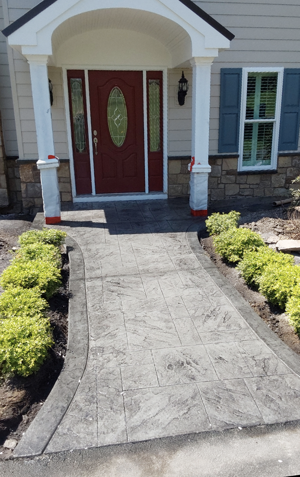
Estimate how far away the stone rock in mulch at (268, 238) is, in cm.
569.3
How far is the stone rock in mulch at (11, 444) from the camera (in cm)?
255.3
